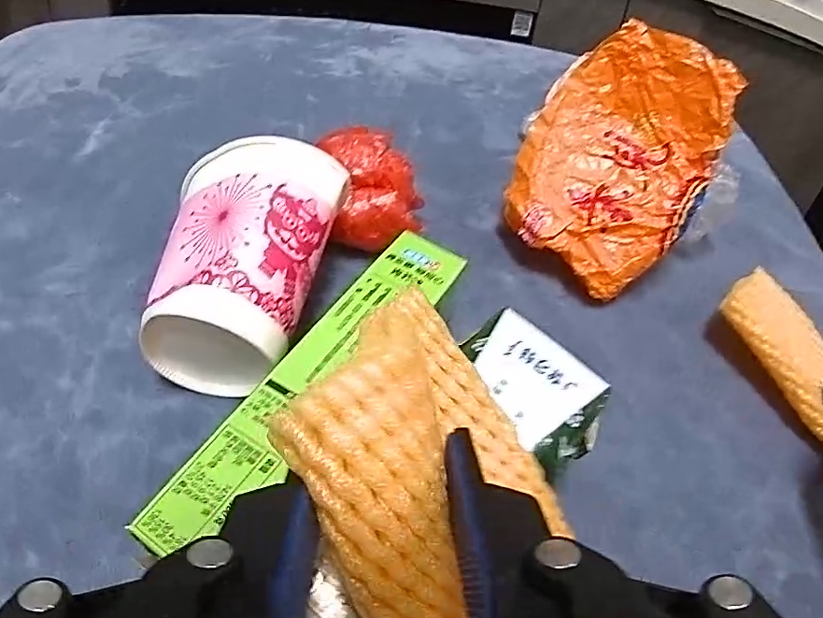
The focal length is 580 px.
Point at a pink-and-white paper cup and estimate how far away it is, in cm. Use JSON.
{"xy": [242, 266], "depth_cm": 18.4}
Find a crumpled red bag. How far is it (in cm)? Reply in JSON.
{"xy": [376, 182], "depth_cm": 25.0}
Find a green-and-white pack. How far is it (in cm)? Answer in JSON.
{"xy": [544, 379], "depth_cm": 17.1}
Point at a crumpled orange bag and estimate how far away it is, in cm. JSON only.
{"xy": [623, 153], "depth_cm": 25.7}
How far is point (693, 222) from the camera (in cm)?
26.9
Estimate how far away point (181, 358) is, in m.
0.196
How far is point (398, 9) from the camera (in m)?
0.689
